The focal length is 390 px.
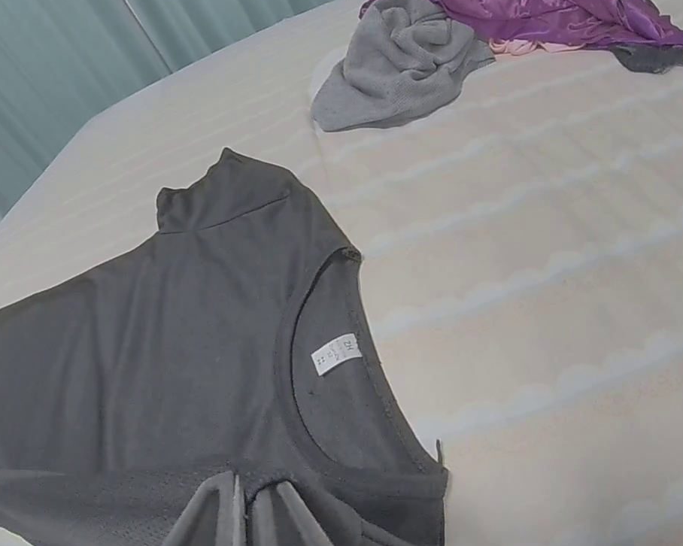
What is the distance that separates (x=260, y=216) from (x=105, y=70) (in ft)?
5.624

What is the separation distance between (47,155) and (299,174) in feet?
7.030

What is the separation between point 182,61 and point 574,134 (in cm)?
166.0

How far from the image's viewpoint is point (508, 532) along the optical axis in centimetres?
16.2

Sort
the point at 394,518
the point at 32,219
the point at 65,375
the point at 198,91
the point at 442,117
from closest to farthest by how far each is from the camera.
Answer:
the point at 394,518
the point at 65,375
the point at 442,117
the point at 32,219
the point at 198,91

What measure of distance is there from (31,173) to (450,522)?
261.0 cm

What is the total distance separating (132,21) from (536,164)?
1752 millimetres

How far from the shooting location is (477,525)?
0.552 ft

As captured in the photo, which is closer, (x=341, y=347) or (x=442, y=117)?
(x=341, y=347)

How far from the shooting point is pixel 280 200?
403 mm

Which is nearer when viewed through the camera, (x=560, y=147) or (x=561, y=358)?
(x=561, y=358)

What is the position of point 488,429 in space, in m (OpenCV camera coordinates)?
(0.080, 0.080, 0.200)

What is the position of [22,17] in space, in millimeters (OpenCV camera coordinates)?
(-1406, -1243, 1215)

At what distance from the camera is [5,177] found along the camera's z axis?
71.40 inches

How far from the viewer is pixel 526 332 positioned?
0.232 meters

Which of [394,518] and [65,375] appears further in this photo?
[65,375]

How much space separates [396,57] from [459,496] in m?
0.425

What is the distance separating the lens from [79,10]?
125.8cm

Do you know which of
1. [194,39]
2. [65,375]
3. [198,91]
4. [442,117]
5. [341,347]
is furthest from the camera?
[194,39]

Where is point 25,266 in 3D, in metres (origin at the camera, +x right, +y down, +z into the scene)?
(-0.529, -0.013, 0.520)

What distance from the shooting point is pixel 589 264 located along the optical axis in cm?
24.5

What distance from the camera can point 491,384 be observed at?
0.711 ft

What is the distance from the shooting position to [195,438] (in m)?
0.231
